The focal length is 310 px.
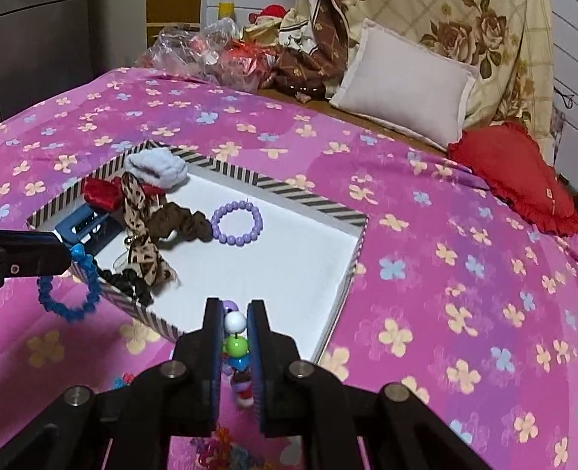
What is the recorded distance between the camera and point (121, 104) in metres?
0.598

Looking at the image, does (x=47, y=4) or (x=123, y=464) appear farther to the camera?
(x=47, y=4)

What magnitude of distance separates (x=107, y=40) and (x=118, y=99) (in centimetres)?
121.0

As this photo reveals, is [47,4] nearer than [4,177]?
No

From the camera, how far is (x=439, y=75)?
0.806m

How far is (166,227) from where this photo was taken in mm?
294

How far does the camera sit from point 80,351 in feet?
0.681

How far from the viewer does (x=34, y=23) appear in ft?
2.369

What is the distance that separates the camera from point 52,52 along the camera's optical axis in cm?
89.1

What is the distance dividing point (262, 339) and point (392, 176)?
48.3 centimetres

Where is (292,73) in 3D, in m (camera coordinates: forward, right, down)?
(0.846, 0.026, -0.482)

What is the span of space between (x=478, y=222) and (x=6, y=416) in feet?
2.231

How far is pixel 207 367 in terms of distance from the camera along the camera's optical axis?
78mm

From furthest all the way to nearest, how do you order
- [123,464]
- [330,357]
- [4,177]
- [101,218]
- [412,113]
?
[412,113], [4,177], [101,218], [330,357], [123,464]

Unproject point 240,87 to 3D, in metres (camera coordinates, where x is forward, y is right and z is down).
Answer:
(0.805, -0.125, -0.418)

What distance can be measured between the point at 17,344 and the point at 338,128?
0.659 meters

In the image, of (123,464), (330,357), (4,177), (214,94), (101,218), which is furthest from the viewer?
(214,94)

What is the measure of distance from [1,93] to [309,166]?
1.281 metres

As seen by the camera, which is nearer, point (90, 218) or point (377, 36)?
point (90, 218)

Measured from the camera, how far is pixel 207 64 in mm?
887

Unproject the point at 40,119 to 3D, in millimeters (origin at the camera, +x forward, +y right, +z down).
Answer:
(521, -575, -280)

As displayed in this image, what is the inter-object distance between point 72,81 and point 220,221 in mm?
1374

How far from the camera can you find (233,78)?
2.695ft
